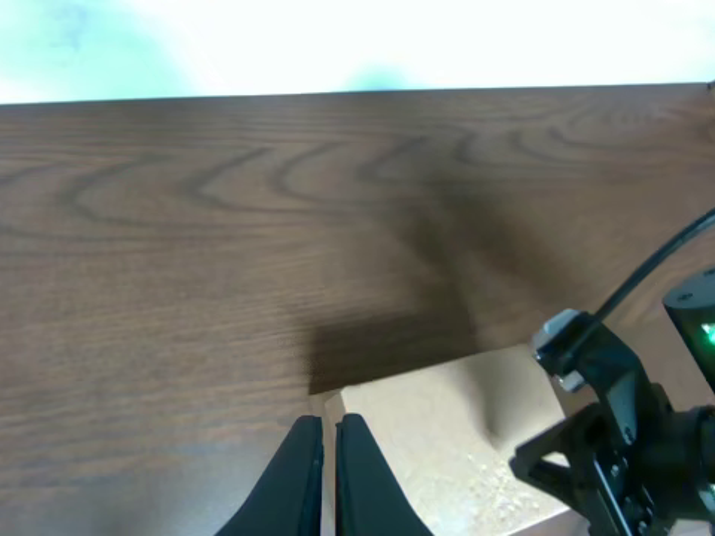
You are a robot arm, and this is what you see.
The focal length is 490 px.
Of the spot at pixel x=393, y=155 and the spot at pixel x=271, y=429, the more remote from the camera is the spot at pixel x=393, y=155.
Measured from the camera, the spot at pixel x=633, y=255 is 684 mm away.
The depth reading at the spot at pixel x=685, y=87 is 835 mm.
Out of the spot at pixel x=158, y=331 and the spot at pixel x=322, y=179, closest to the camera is the spot at pixel x=158, y=331.
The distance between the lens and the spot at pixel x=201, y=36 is 412 mm.
